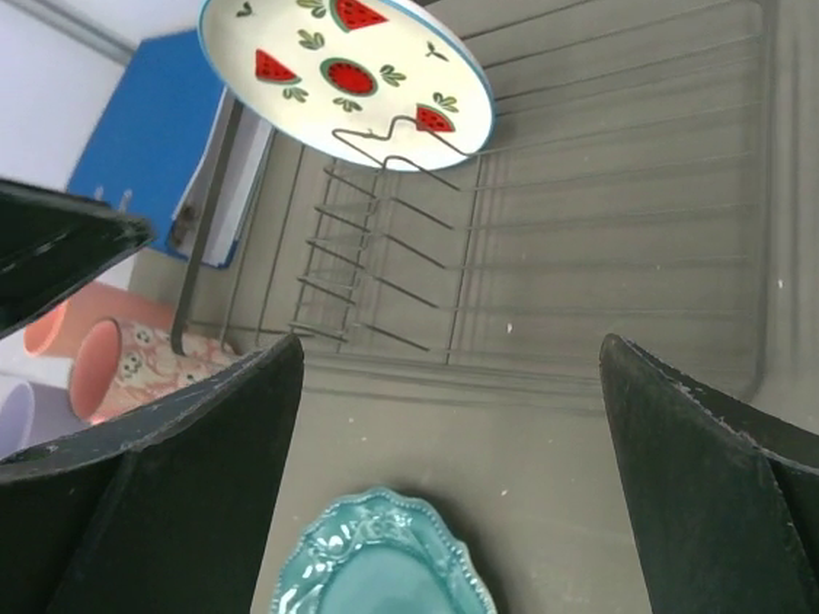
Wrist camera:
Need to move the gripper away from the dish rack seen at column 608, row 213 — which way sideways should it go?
left

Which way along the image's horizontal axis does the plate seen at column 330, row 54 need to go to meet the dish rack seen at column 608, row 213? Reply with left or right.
right

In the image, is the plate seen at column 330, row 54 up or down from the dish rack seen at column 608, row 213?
up

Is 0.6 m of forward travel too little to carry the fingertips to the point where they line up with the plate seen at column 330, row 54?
no

